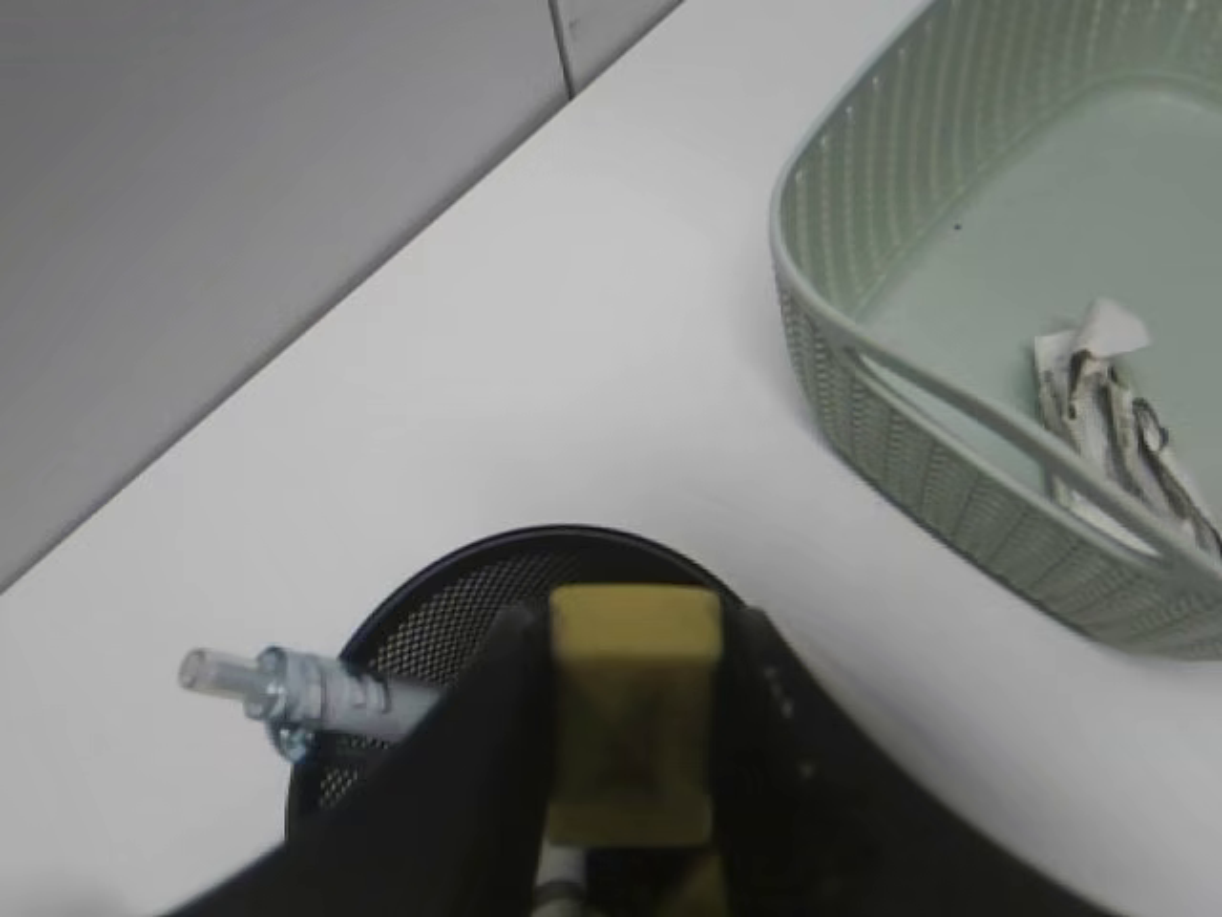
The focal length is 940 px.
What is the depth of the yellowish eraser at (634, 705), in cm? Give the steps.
Real size ≈ 3.1 cm
Edges: (633, 845), (636, 585)
Size in the image = √((636 − 633)² + (845 − 585)²) = 260 px
Distance from the camera = focal length × real size ÷ size in the image = 940 × 3.1 ÷ 260 = 11.2 cm
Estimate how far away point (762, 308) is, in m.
0.289
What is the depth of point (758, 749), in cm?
8.8
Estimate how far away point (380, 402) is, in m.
0.289
